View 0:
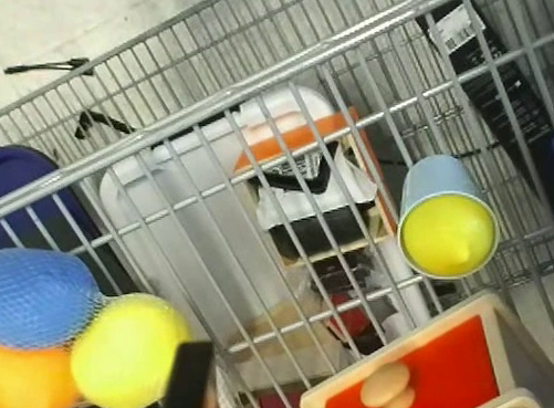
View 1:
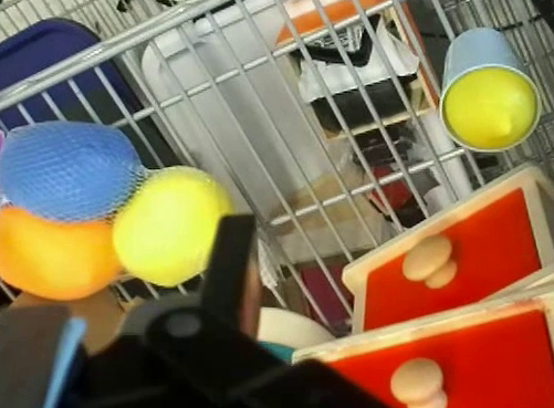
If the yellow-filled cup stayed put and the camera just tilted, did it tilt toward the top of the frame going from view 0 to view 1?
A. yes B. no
B
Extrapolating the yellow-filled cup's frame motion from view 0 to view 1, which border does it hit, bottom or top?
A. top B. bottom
A
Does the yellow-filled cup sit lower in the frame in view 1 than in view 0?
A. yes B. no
B
